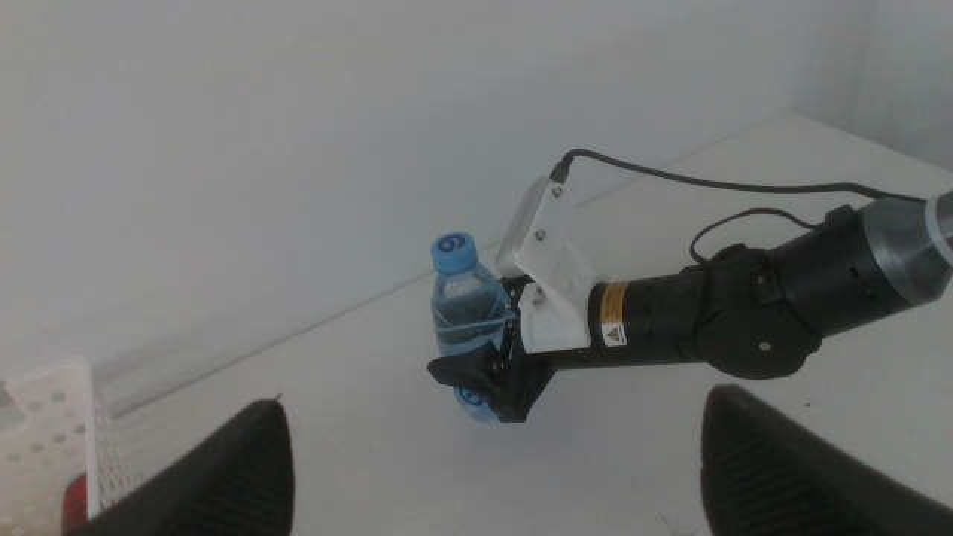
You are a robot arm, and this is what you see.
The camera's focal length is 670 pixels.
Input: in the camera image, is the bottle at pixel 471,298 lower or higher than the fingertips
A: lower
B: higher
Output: B
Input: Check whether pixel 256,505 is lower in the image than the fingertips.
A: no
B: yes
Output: B
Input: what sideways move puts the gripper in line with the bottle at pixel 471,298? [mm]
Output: Left 7 mm.
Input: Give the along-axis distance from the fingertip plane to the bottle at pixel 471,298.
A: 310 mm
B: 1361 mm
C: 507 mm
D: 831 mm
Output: A
